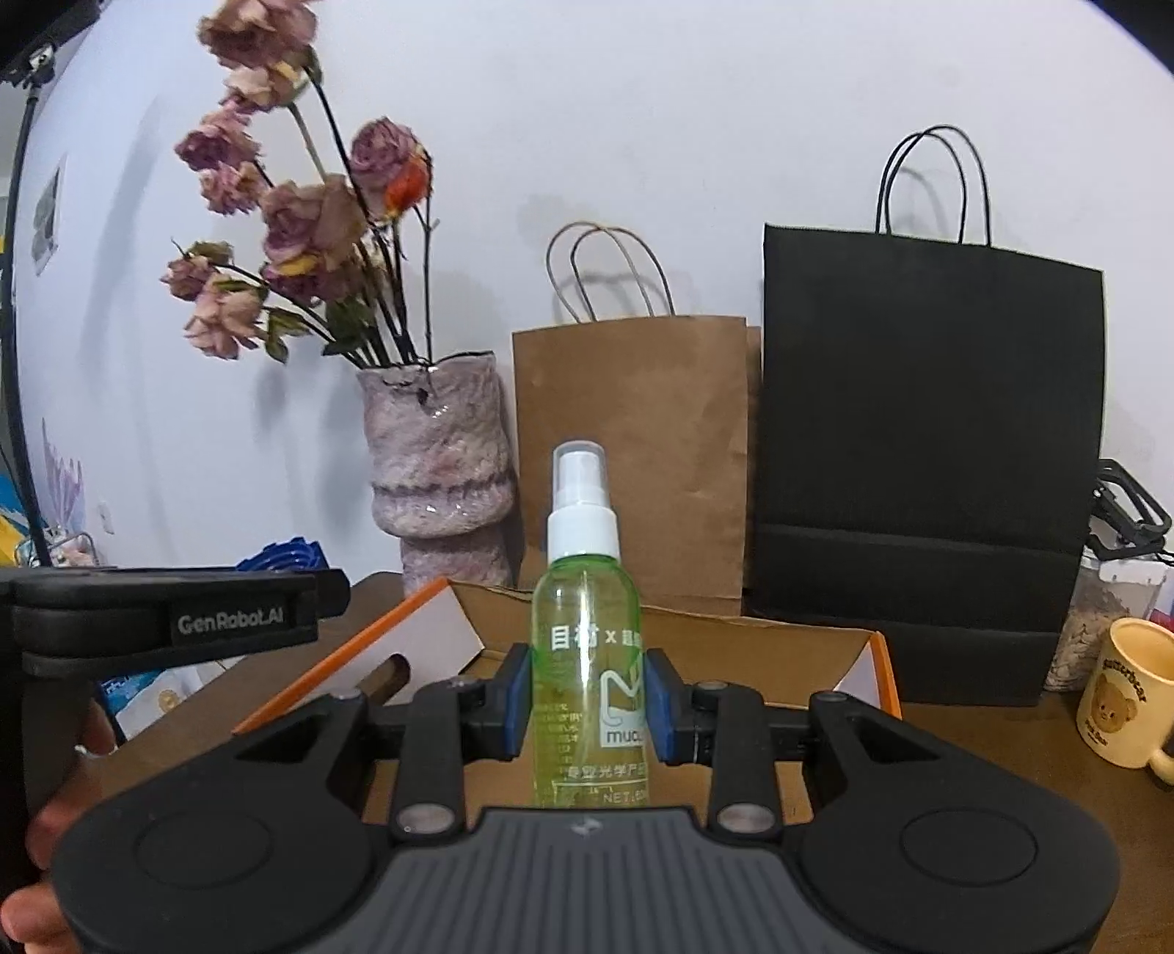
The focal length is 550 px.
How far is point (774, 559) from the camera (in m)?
0.362
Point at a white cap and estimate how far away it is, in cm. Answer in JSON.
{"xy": [580, 525], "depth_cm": 15.2}
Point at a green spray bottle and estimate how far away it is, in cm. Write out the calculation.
Pixel: (585, 614)
Endpoints: (531, 627), (639, 622)
Size in the image = √((639 - 531)² + (627 - 622)²) = 108 px
Actual size ≈ 2.8 cm
Distance = focal length · actual size / size in the image = 550 · 2.8 / 108 = 14.3 cm
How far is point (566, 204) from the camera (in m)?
0.434
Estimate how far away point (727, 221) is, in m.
0.394
